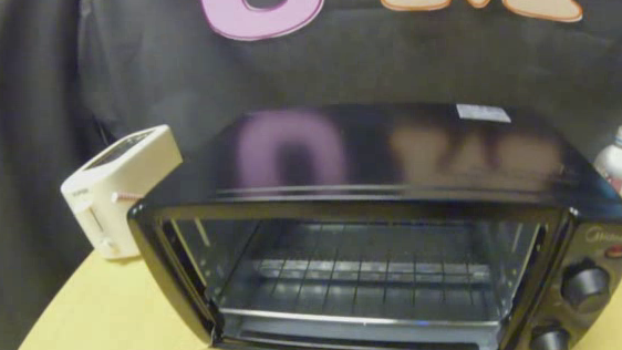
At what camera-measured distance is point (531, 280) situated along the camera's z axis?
19.4 cm

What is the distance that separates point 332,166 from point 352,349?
0.177m

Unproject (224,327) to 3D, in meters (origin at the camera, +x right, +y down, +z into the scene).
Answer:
(-0.083, 0.150, 0.292)

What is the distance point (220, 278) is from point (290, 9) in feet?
1.970

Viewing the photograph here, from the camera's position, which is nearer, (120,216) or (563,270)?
(563,270)

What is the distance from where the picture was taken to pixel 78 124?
76.4cm

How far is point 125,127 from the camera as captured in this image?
865mm

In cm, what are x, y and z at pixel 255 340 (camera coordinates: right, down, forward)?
(-5.4, 16.2, 28.6)

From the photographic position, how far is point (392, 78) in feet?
2.248

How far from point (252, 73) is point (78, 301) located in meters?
0.578

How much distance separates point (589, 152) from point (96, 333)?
0.963m

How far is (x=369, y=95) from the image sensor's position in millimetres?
716

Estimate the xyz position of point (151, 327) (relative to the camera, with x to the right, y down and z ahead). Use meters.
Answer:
(-0.198, 0.188, 0.365)

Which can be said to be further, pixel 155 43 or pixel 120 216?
pixel 155 43

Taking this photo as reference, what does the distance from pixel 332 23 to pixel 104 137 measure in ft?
2.096

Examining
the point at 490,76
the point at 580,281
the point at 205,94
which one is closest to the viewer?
the point at 580,281

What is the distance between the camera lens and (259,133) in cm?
33.5

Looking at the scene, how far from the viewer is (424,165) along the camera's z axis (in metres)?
0.230

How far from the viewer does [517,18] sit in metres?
0.546

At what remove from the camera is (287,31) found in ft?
2.229

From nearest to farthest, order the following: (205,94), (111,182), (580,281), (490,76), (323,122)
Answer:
(580,281) → (323,122) → (111,182) → (490,76) → (205,94)

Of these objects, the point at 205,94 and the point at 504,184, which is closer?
the point at 504,184

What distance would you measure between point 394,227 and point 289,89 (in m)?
0.455
